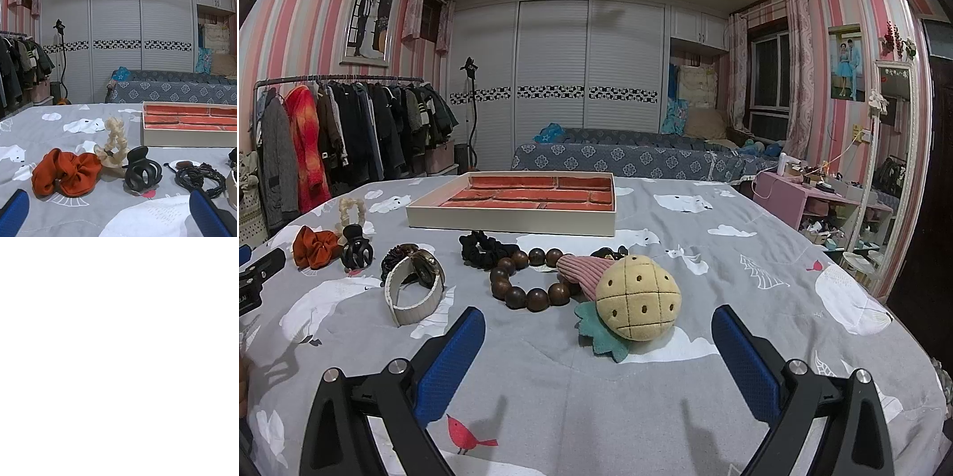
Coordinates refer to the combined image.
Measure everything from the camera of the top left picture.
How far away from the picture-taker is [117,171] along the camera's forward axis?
25.3cm

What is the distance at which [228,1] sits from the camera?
9.769ft

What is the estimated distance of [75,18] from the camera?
10.766ft

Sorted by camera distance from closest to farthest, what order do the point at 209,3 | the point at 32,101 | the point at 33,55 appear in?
the point at 33,55 < the point at 32,101 < the point at 209,3

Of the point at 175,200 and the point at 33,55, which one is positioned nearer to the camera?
the point at 175,200

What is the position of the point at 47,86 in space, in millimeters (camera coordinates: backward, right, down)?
(-3052, -1168, -551)

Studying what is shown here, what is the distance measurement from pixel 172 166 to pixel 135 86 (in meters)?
1.38

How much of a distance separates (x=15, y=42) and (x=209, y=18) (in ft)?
11.86

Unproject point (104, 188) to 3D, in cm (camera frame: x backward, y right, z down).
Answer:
(-24.1, -1.8, 9.0)

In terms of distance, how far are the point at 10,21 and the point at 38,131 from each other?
286.7 centimetres

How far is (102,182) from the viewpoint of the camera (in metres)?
0.25

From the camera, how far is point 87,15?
326.7 centimetres

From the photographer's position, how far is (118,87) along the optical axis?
1.62 m

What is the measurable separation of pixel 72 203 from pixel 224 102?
5.874ft

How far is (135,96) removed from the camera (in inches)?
64.68

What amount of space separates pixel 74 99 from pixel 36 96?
1047 millimetres

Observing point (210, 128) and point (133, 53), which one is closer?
point (210, 128)

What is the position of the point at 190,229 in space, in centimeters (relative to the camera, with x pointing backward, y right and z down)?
(-16.6, 7.5, 11.1)

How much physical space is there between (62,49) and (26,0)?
48.92 inches

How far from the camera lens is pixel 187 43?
3.36 meters

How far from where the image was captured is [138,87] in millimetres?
1626

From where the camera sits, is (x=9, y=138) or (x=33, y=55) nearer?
(x=9, y=138)

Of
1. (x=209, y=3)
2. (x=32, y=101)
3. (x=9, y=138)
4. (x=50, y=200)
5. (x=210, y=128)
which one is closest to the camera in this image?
(x=50, y=200)
